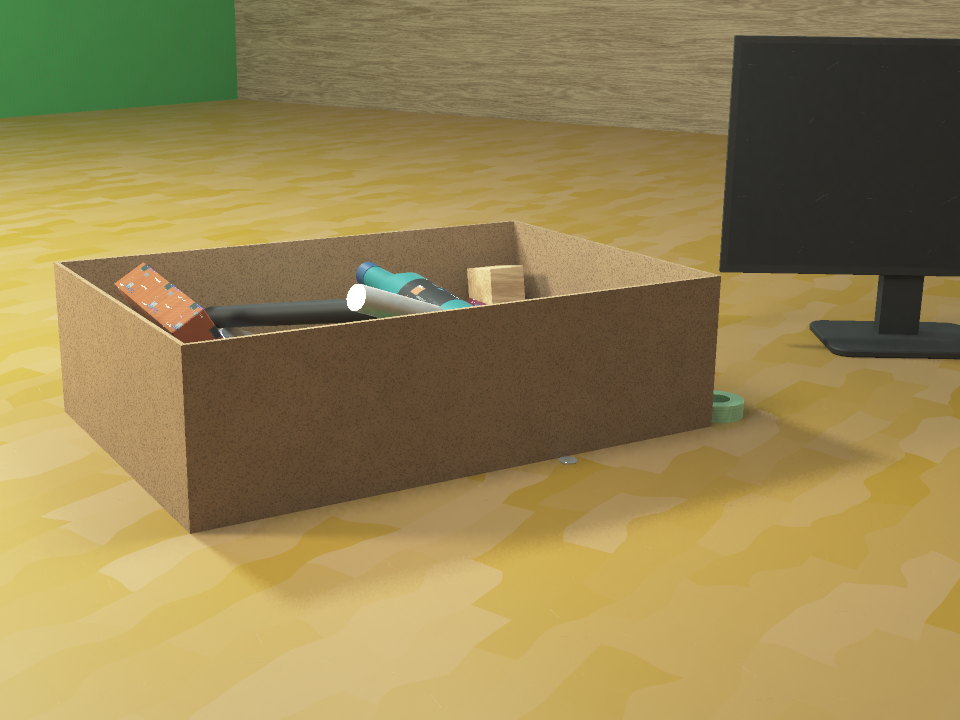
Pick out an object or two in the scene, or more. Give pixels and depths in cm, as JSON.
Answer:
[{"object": "hammer", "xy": [320, 310], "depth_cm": 135.4}]

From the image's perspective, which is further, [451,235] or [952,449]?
[451,235]

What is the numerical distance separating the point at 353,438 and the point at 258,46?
4708 millimetres

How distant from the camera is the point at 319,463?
119.5 centimetres

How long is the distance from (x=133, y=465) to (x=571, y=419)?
0.436 metres

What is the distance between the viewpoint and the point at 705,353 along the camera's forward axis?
4.661 ft

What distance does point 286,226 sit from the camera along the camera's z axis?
8.685 feet

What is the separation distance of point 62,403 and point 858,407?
917 millimetres

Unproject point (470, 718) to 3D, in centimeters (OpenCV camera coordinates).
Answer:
(-0.6, 23.5, 85.8)

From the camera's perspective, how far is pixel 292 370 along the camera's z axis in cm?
115.8

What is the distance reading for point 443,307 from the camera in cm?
137.7

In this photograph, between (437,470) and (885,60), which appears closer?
(437,470)

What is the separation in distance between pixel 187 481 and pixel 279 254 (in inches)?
19.14

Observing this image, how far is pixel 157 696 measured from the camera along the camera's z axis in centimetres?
87.9

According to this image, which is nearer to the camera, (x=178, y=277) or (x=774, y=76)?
(x=178, y=277)

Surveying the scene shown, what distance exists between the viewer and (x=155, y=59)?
5.319 m

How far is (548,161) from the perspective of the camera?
3751mm

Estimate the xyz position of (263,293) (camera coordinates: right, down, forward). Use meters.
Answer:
(-0.257, -0.079, 1.559)
